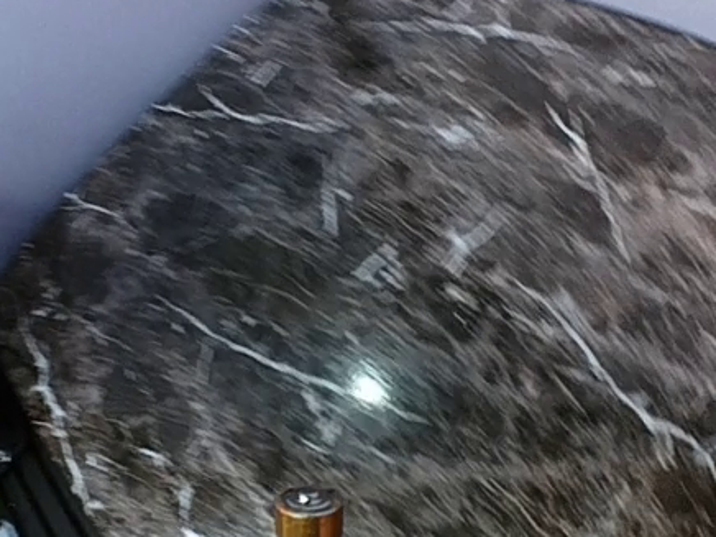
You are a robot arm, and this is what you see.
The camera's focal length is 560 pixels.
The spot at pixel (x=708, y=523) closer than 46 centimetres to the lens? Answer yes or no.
yes
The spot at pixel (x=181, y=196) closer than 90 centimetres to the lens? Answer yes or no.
yes
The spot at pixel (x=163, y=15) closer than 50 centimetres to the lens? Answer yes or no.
no
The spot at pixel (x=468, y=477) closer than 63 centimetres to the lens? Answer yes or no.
yes
